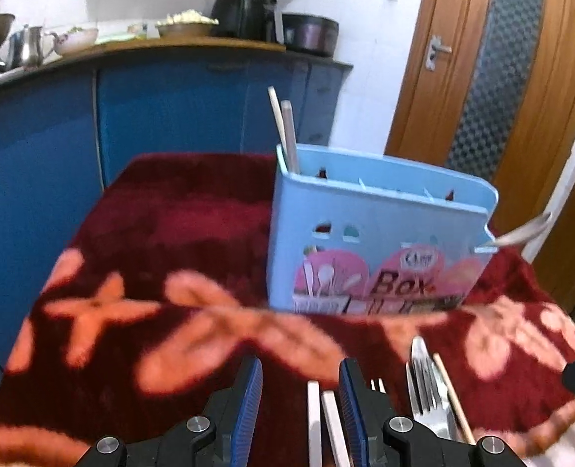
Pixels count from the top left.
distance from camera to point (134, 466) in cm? 5.5 centimeters
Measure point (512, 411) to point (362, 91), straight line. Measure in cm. 151.1 centimeters
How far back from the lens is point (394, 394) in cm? 16.8 centimeters
